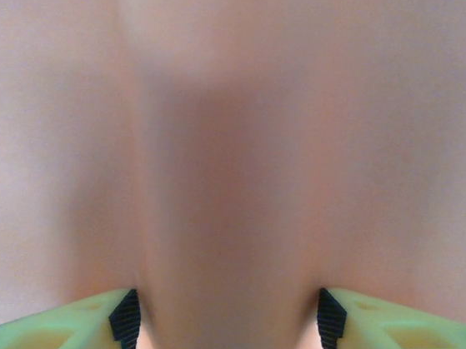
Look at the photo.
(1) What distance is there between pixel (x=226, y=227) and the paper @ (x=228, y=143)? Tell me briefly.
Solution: 0.02 meters
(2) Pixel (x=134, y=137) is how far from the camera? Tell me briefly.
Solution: It's roughly 0.08 meters from the lens.
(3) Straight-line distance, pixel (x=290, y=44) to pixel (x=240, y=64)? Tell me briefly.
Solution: Close to 0.01 meters.
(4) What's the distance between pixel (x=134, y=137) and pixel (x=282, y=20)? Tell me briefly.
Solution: Close to 0.04 meters.
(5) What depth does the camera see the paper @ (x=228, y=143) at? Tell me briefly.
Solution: It's 0.07 meters away.
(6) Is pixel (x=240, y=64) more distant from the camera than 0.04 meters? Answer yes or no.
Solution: Yes.
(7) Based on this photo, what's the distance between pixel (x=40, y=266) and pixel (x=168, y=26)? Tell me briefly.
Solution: About 0.07 meters.
